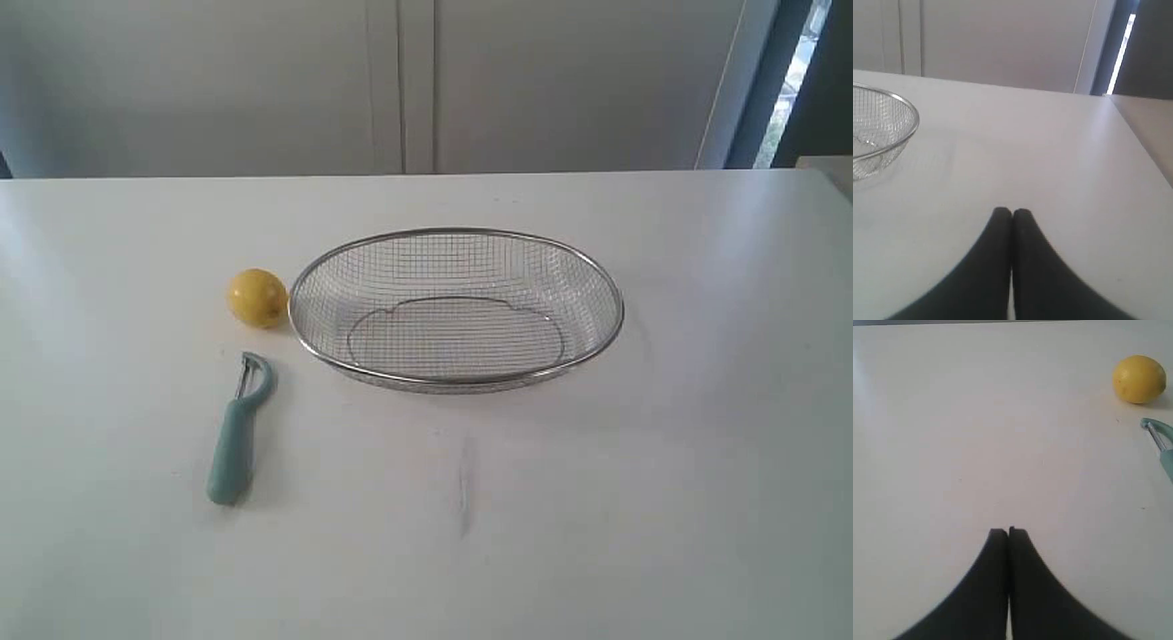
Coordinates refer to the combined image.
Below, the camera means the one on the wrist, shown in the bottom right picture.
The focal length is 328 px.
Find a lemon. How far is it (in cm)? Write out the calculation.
Position in the image: (1138, 379)
Opposite edges: (1139, 354), (1139, 404)
Size in pixels = 404 - 354 = 50 px
Actual size ≈ 5.9 cm
Distance = focal length * actual size / size in pixels = 328 * 5.9 / 50 = 38.7 cm
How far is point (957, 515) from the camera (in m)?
0.292
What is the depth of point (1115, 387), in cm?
42.1
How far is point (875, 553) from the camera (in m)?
0.265
